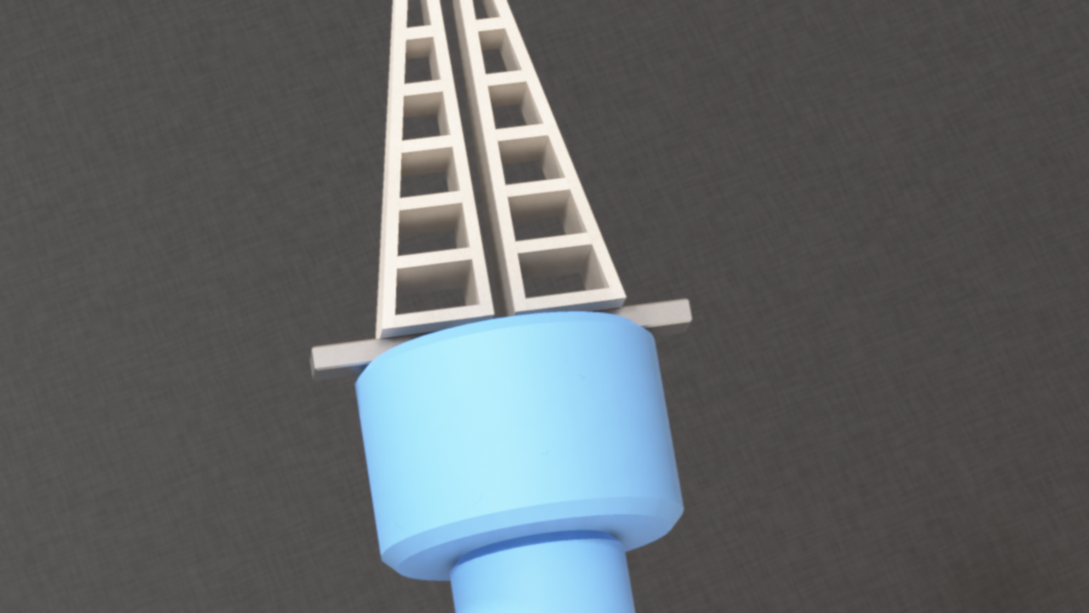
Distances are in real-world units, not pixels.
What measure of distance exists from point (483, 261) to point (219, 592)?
903mm

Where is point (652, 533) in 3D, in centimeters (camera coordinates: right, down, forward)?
(2.7, 5.6, 87.5)

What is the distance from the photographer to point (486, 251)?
1.82 meters

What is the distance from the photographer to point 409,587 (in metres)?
1.75

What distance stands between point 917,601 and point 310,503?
0.31 metres

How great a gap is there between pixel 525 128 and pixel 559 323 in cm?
6.3

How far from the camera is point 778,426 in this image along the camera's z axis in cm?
178.2

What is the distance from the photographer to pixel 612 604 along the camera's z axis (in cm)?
85.0

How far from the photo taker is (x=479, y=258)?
2.862ft

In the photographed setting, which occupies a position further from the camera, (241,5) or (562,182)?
(241,5)

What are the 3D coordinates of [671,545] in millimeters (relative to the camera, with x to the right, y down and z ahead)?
(63, 119, 1757)

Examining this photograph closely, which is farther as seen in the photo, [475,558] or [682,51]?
[682,51]

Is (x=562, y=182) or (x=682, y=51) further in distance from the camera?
(x=682, y=51)

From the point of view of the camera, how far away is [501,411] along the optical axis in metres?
0.84

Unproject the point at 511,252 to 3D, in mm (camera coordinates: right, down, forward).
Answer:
(-8, -13, 874)

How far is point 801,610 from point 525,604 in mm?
912

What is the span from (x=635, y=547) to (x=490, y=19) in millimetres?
138

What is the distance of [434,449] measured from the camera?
842 millimetres

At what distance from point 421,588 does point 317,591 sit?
5.1 centimetres

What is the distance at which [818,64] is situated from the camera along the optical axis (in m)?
1.86

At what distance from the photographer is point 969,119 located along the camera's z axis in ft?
6.07
